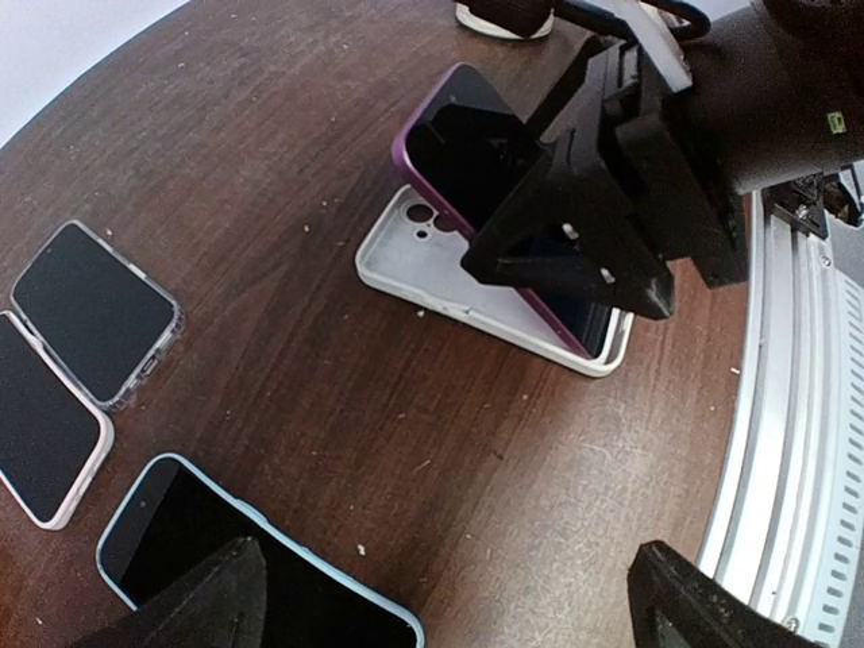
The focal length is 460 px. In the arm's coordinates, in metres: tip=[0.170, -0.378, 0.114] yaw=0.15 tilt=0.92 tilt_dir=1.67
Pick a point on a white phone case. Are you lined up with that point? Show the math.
White phone case: pixel (105, 431)
Spot straight below the gripper: (433, 569)
Gap right in the picture: about -0.171 m
Gap up in the picture: about 0.049 m
Picture right, in the arm's axes = (cos(yaw), sin(yaw)) = (cos(0.15), sin(0.15)) = (0.989, 0.149)
Picture up, in the arm's axes = (-sin(yaw), cos(yaw)) = (-0.149, 0.989)
Move = gap right * picture right + gap up * picture up = -0.171 * (0.989, 0.149) + 0.049 * (-0.149, 0.989) = (-0.176, 0.023) m
Goal = tip + move = (0.170, -0.378) + (-0.176, 0.023) = (-0.006, -0.355) m
Distance to move = sqrt((-0.176)^2 + 0.023^2) = 0.177 m
Lined up (within 0.02 m)? 0.177 >= 0.02, so no
